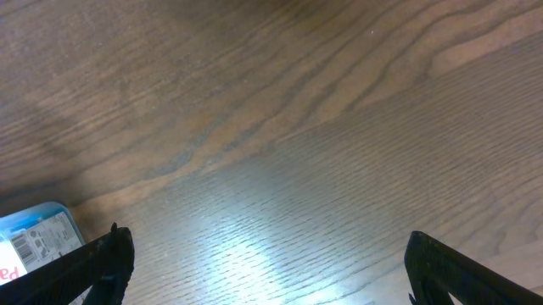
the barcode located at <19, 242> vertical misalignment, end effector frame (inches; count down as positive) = 3.1
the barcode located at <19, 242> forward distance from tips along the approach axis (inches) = 3.4
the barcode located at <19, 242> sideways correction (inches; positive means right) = -7.4
